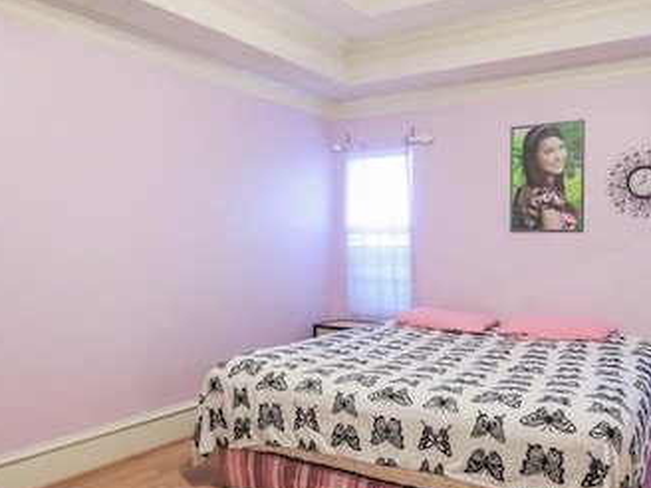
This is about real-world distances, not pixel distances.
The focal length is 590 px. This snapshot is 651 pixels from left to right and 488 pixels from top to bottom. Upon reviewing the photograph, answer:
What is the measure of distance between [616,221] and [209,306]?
2.69m

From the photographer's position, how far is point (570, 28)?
3443 mm

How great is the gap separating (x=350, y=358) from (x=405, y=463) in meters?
0.81

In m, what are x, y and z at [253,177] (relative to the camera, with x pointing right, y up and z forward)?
(-0.50, 0.46, 4.20)

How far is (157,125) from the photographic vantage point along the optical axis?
11.7 ft

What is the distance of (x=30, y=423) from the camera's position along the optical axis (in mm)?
2962

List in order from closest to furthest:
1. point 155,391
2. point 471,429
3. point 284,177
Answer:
1. point 471,429
2. point 155,391
3. point 284,177

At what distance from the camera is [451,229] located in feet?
14.1

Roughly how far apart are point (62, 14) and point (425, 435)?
2697 millimetres

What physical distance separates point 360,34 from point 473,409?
280 centimetres

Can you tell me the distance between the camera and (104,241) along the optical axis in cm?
329

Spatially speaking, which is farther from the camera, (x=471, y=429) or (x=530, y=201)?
(x=530, y=201)

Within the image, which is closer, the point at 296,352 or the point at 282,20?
the point at 296,352

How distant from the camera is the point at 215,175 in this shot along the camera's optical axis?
392cm

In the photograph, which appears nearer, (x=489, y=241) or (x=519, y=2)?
(x=519, y=2)

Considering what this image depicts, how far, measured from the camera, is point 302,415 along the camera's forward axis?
8.52 ft

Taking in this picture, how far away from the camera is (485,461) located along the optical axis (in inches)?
83.6

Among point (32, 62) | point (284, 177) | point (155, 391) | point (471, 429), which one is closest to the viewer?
point (471, 429)

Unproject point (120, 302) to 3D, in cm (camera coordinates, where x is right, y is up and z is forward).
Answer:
(-114, -33, 337)

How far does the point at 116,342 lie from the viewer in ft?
11.0

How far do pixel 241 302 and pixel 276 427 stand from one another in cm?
154

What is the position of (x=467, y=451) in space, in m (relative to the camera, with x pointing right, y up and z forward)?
(0.54, -0.79, 2.17)

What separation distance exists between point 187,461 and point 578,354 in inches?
88.0
